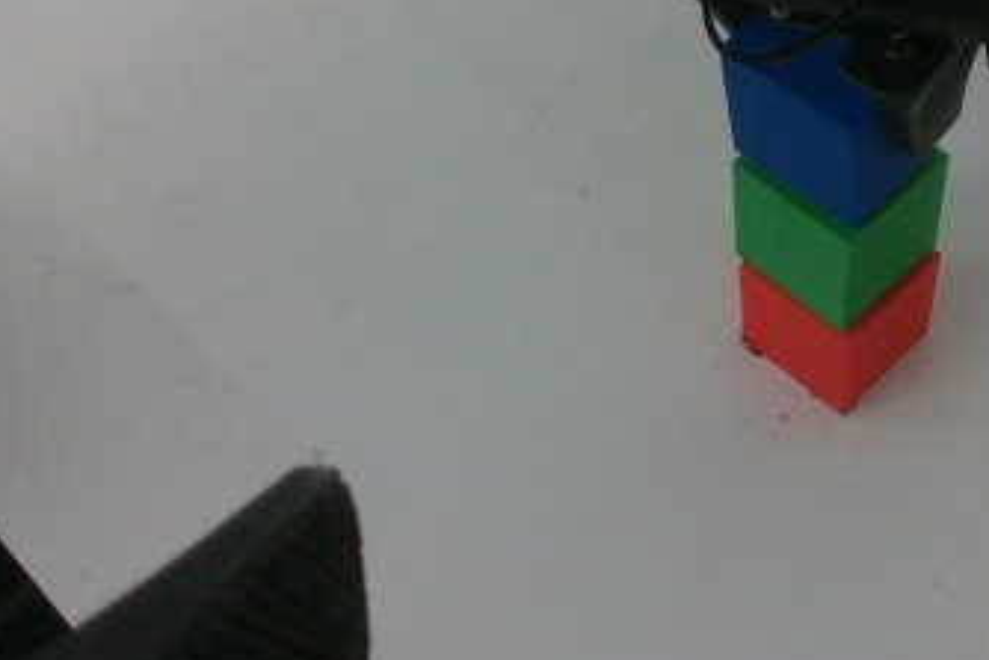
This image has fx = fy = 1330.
To bring the tool in line with the green cube, nudge it right.
